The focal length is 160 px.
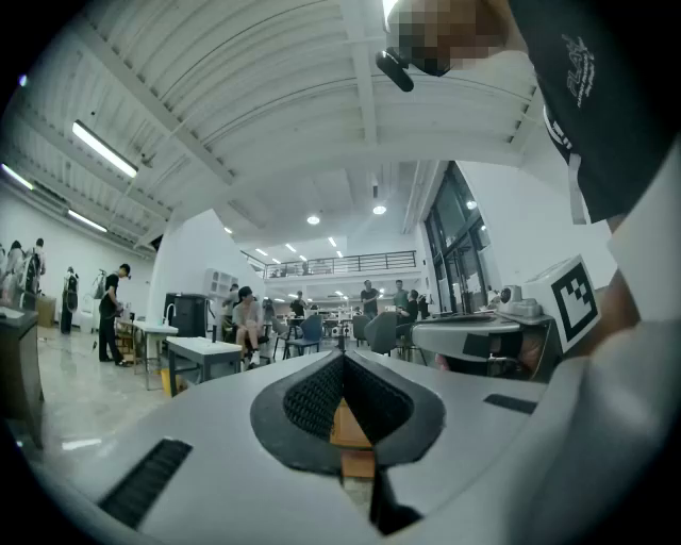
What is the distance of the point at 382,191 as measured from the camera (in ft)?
17.904

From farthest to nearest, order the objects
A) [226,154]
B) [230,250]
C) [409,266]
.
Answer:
[409,266]
[230,250]
[226,154]

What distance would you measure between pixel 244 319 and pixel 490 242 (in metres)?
4.994

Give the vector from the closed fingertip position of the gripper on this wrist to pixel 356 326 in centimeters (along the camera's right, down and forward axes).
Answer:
(24.2, 91.6, 255.1)

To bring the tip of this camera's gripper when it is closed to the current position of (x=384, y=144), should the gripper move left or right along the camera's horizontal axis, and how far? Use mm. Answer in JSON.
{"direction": "right", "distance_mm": 445}

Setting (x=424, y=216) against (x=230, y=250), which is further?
(x=424, y=216)

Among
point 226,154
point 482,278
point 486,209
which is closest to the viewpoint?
point 226,154

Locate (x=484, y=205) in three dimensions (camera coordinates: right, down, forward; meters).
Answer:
(2.615, -1.185, 2.248)

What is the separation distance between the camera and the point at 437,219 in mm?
5181

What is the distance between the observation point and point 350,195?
5.617 meters

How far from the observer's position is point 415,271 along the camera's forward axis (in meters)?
6.386

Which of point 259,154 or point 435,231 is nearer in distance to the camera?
point 259,154

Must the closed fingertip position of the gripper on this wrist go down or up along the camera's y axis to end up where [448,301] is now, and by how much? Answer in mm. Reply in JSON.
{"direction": "down", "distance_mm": 988}

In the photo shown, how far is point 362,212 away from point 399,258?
2.557 m

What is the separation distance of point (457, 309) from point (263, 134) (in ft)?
19.009

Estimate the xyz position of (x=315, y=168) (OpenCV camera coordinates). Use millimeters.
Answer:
(-316, -1190, 1672)

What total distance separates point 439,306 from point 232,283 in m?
6.929

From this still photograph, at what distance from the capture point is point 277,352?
10.182 ft

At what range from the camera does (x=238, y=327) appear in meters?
2.238

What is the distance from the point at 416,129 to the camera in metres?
1.324

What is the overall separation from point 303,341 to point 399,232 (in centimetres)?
661.8

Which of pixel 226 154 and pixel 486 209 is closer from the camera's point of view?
pixel 226 154

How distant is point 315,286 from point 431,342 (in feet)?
22.497

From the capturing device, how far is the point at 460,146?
128.4cm

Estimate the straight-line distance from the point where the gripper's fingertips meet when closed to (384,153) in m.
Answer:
1.954

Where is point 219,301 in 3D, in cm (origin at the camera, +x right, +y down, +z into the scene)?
(-314.4, 81.0, 346.8)

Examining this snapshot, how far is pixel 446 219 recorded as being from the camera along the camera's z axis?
4.634 metres
